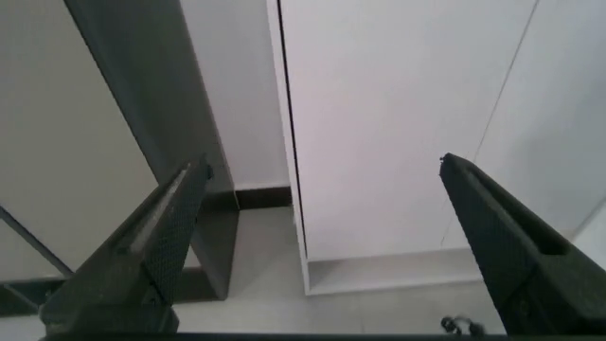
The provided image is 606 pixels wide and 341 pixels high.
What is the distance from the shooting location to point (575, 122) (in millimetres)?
304

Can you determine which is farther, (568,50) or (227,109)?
(227,109)

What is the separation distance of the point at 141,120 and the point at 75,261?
0.261 m

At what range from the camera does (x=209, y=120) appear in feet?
1.633

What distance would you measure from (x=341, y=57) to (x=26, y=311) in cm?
62.3

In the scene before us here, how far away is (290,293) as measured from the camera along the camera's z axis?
515mm

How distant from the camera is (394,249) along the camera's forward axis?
0.441 m

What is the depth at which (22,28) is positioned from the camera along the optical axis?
225 millimetres

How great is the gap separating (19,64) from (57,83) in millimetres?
26

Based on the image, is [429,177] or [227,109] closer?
[429,177]

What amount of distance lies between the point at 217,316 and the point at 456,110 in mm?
452

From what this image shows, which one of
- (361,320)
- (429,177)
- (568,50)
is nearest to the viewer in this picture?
(568,50)

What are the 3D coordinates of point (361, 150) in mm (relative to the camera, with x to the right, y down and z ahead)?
(60, -26, 316)

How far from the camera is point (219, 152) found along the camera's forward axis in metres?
0.542

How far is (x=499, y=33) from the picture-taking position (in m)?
0.242

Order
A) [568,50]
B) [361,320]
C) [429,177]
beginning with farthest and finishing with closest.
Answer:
1. [361,320]
2. [429,177]
3. [568,50]

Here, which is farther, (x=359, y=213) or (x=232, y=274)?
(x=232, y=274)

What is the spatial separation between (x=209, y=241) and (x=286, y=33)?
32.4cm

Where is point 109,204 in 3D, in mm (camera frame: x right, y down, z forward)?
(-219, 32, 348)

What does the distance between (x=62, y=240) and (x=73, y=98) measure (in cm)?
21.9

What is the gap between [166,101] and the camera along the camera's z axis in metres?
0.350

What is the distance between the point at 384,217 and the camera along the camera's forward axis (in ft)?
1.284

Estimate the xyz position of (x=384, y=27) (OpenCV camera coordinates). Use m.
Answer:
(0.063, -0.113, 0.235)
